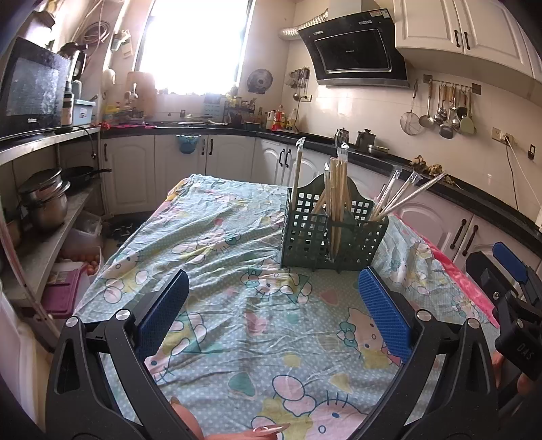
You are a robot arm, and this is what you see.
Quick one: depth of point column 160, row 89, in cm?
153
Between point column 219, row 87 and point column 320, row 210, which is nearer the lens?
point column 320, row 210
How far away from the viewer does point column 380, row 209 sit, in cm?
34
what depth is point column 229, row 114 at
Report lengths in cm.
191
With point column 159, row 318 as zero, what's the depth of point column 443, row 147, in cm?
85
